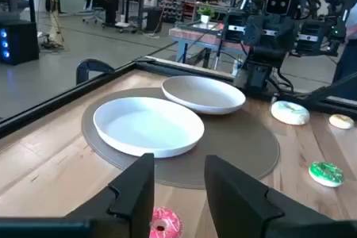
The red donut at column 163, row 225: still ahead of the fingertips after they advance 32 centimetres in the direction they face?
No.
